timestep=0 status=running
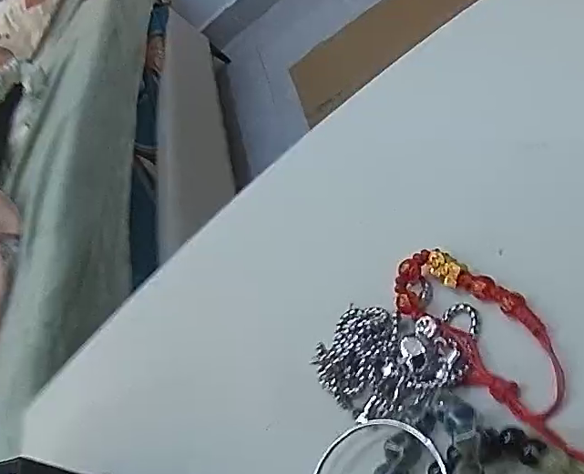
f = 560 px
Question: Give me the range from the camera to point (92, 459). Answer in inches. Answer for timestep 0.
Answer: ~11.0 in.

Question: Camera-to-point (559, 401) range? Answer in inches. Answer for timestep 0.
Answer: ~5.1 in.

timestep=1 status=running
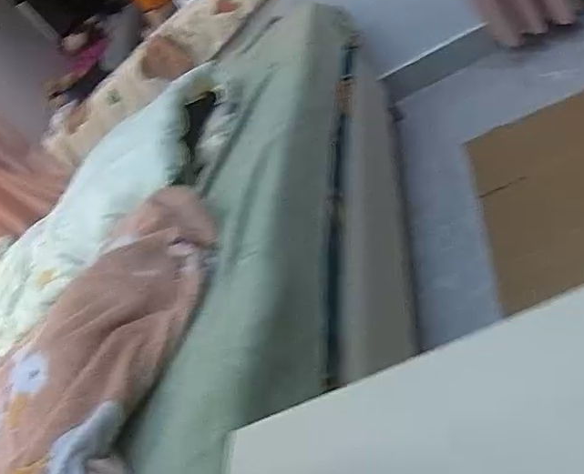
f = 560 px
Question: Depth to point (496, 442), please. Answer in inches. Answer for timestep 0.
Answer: ~5.4 in.

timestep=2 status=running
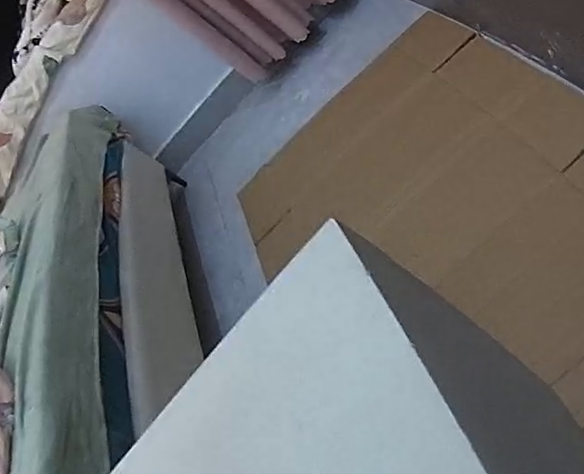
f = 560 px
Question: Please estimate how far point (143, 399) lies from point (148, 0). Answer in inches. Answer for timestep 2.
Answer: ~44.4 in.

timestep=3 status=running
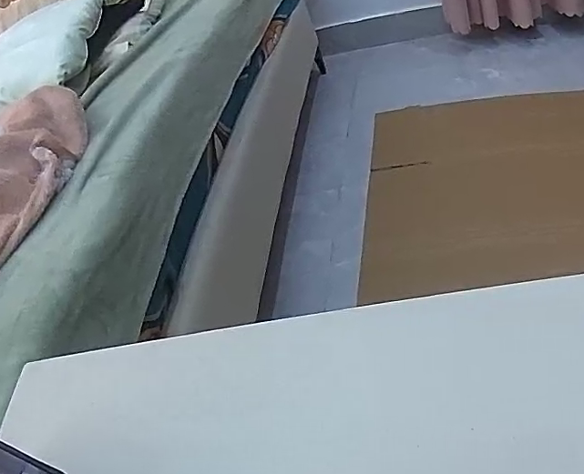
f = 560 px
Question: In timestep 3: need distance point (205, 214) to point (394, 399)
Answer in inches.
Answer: ~21.8 in.

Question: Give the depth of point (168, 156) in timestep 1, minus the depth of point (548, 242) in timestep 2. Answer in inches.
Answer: 6.5 in.

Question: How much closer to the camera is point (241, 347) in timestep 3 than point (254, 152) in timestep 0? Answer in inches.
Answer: 37.9 in.

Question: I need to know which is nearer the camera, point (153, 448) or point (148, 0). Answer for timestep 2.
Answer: Point (153, 448).

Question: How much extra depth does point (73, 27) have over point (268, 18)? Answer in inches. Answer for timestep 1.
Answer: ~18.6 in.

